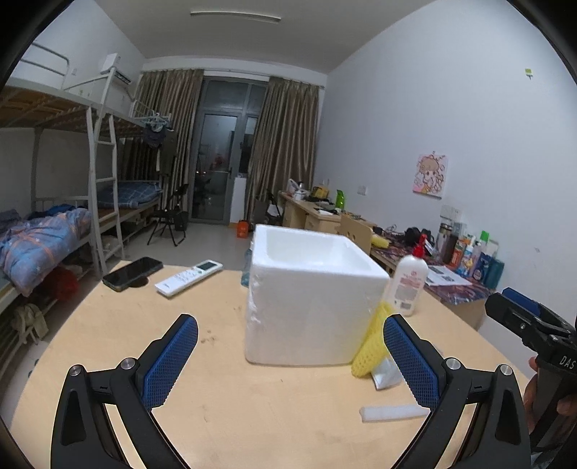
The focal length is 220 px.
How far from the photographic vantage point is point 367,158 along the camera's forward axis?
6.696 ft

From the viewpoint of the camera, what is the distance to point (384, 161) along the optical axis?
5.819 ft

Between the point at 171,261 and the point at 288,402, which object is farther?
the point at 171,261

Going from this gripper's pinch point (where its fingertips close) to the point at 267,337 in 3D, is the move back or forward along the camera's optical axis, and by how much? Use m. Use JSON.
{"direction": "forward", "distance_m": 0.138}

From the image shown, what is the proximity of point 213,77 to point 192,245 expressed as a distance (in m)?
2.893

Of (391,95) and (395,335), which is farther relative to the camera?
(391,95)

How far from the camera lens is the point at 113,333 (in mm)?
256

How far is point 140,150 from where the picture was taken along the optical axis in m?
2.792

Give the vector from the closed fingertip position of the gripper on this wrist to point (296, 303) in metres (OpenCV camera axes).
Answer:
(0.008, 0.026, 0.124)

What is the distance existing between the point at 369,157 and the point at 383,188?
1.438 ft

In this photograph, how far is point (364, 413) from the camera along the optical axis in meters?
0.215

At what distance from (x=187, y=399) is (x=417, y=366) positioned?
0.258m

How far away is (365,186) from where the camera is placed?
82.08 inches

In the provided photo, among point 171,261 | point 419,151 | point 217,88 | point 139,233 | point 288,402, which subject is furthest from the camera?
point 217,88

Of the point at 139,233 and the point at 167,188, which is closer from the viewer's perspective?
the point at 139,233

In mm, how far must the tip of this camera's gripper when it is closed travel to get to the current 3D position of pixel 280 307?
128

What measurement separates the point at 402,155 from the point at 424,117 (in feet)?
1.291

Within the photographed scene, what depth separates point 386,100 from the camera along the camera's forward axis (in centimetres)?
165.6

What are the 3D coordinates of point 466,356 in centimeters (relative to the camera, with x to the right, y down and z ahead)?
(38.2, 22.7, 32.5)

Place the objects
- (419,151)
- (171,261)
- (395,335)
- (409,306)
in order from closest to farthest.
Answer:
(395,335) → (409,306) → (419,151) → (171,261)

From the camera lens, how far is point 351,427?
200mm

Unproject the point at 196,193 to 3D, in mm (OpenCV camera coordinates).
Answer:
(-1608, -996, 3482)

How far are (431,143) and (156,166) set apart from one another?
337.4cm

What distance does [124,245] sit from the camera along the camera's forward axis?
2.208 meters

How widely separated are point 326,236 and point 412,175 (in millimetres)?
1456

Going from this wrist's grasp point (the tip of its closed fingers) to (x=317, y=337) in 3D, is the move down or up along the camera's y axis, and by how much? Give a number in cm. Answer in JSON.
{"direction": "down", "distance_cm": 7.9}

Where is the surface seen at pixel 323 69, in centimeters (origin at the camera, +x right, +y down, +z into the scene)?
(58.0, -317.6, 288.4)
